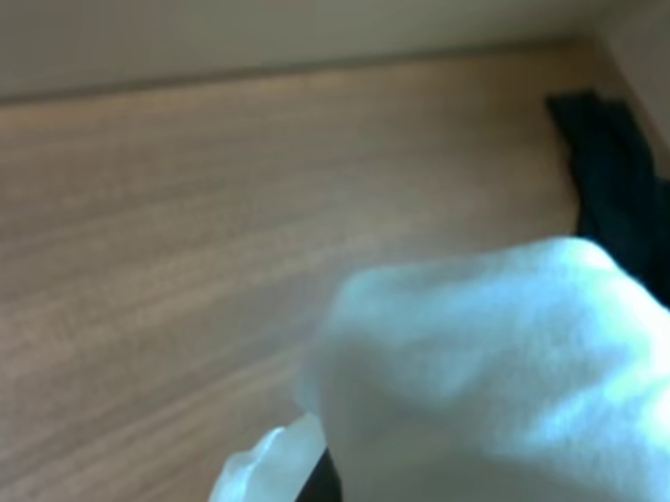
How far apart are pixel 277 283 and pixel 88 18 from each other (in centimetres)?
21.4

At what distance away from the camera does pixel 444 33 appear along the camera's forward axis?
59.8cm

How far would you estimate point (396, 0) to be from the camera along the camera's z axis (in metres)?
0.49

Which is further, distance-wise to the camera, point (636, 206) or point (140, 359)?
point (636, 206)

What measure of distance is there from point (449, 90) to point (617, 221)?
0.26 m

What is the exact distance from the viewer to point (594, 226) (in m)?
0.65

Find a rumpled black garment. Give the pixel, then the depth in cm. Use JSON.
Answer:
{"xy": [648, 249], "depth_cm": 65.4}

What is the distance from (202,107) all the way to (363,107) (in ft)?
0.53

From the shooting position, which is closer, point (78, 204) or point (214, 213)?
point (78, 204)

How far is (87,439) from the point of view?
1.107ft

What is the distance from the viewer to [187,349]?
385mm

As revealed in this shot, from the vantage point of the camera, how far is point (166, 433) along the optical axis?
0.36 m

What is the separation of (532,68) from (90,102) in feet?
1.82

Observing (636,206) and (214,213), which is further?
(636,206)

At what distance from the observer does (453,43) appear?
637 mm

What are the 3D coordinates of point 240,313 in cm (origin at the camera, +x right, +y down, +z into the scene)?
(-6.8, 4.5, 41.2)

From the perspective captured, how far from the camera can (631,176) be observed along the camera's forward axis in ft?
2.22

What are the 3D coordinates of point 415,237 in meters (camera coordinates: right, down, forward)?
(0.075, -0.013, 0.519)
